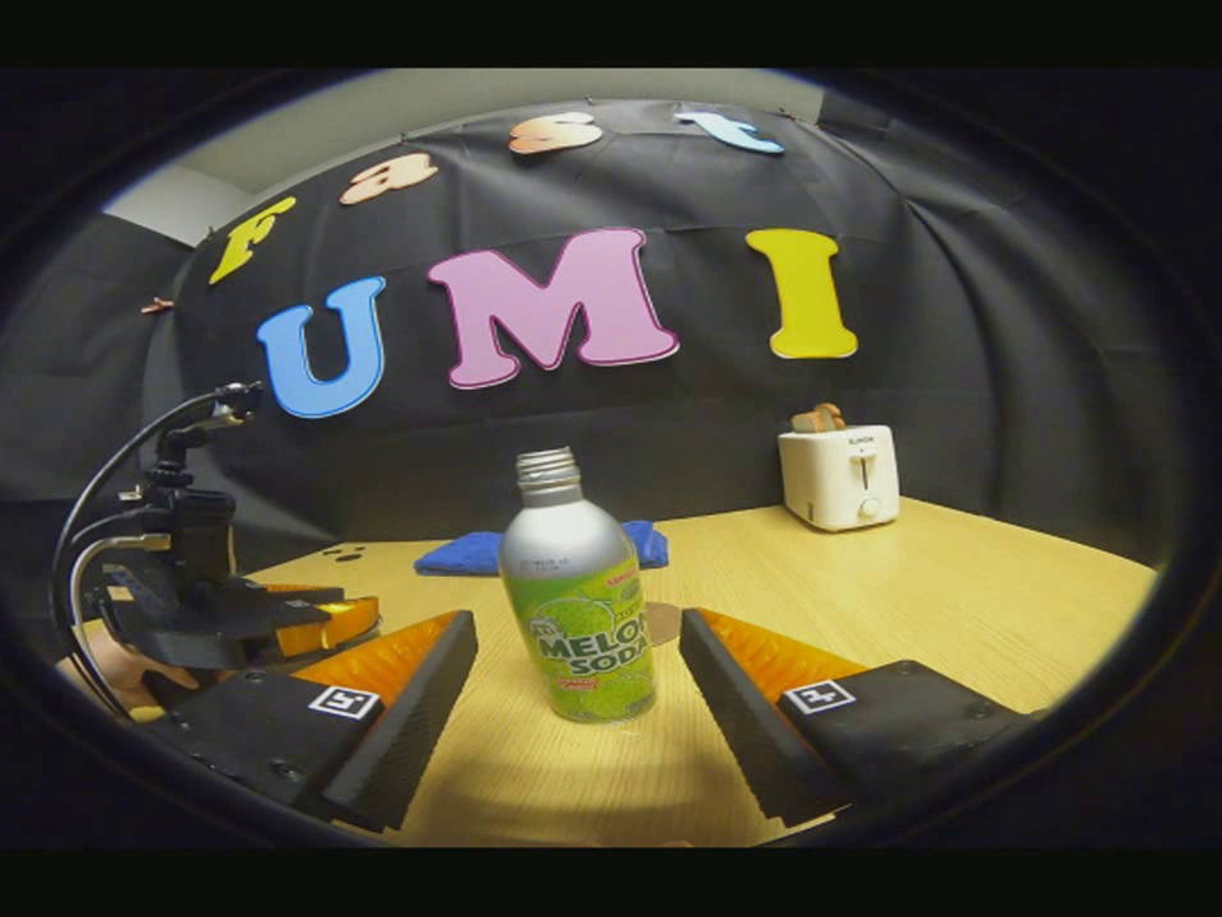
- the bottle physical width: 6.1 centimeters
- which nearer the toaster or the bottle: the bottle
